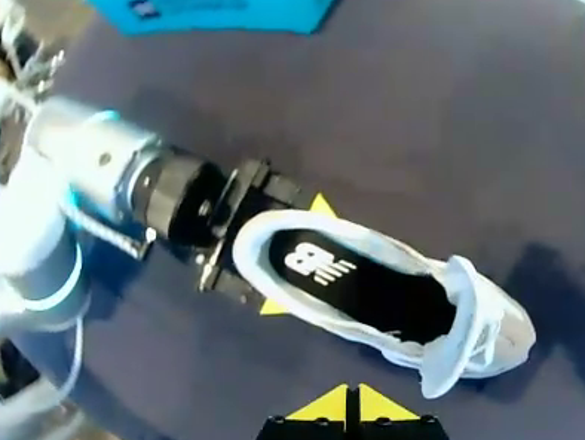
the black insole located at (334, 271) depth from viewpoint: 27.6 cm
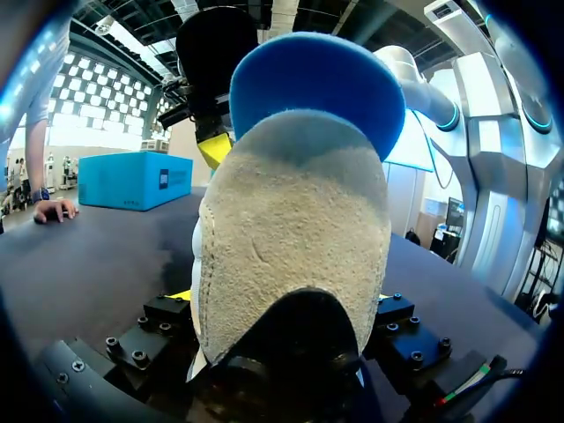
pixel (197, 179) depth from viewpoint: 235.9 cm
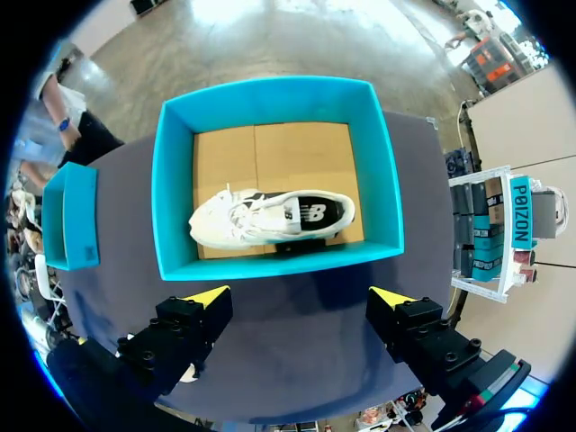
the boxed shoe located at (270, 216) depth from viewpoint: 28.0 cm
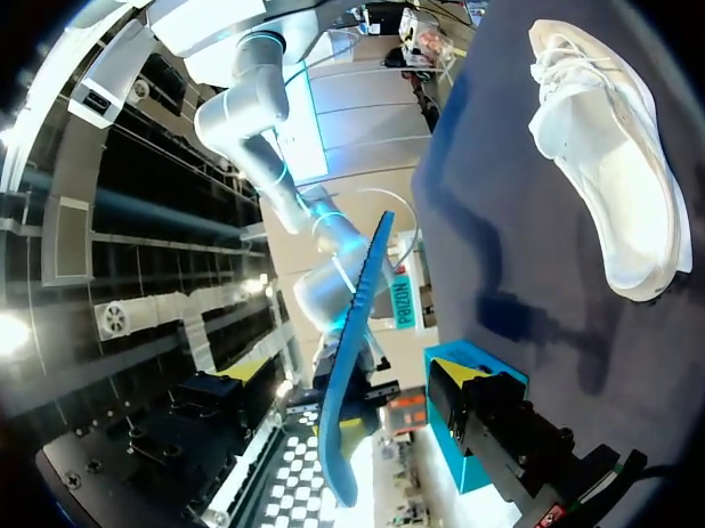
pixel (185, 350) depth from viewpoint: 404.3 cm
